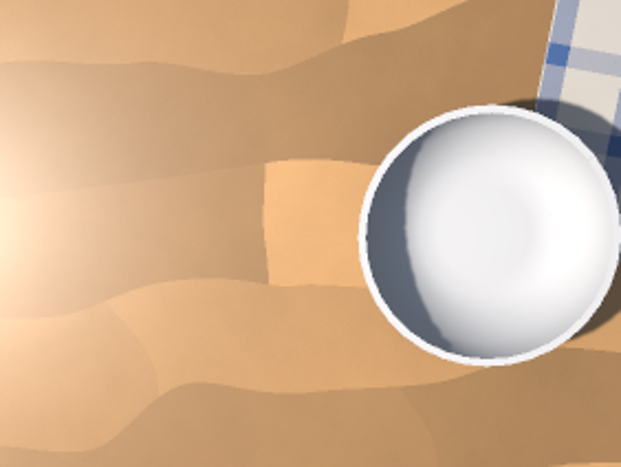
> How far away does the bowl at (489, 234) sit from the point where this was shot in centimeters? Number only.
37.7
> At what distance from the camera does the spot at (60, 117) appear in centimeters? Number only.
39.7
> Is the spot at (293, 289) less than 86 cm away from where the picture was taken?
Yep.
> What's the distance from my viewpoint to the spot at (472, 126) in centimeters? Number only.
36.0
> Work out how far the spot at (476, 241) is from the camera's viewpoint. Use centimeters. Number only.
37.8
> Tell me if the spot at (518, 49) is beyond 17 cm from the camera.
Yep.
